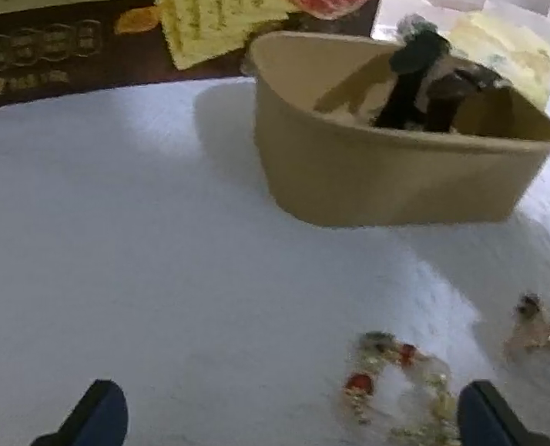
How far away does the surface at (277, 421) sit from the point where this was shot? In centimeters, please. 14.2 cm.
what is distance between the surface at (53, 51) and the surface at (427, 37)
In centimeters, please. 22.4 cm.
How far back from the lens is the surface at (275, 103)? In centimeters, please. 19.6 cm.
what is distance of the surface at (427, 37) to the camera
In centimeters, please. 24.0 cm.
